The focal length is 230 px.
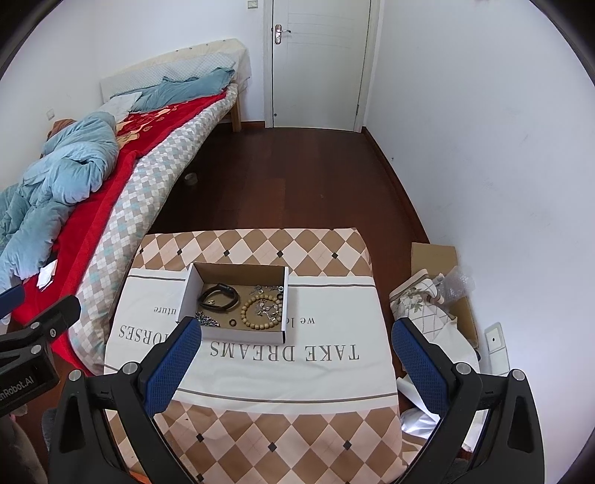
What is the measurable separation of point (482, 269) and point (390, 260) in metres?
0.484

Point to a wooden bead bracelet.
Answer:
[259,313]

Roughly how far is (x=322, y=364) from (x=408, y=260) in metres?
0.896

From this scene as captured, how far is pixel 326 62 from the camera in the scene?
1.432 metres

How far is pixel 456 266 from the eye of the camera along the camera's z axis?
703 millimetres

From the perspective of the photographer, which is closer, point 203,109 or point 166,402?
point 166,402

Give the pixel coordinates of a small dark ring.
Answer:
(233, 322)

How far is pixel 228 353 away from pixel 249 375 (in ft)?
0.179

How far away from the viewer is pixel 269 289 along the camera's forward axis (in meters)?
0.443

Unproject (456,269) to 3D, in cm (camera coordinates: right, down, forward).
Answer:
(59.4, 6.3, 69.5)

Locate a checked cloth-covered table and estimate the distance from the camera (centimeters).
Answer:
(290,372), 34.8 centimeters

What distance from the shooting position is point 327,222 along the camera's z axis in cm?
119.3

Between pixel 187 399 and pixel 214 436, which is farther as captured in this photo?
pixel 187 399

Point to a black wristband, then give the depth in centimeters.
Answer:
[219,297], 42.8 centimeters

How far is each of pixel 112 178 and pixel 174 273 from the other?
0.526m

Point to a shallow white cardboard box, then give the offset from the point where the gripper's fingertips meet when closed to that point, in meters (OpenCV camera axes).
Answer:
[285,305], offset (-0.017, 0.046, 0.221)

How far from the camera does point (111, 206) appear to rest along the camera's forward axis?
538mm

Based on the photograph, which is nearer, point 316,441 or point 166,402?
point 166,402

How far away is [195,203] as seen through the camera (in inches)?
49.64

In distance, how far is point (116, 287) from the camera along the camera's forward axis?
0.463 m

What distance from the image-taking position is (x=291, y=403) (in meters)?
0.315

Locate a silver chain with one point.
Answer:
(206, 320)

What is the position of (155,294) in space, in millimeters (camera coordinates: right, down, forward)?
(-303, 89, 423)
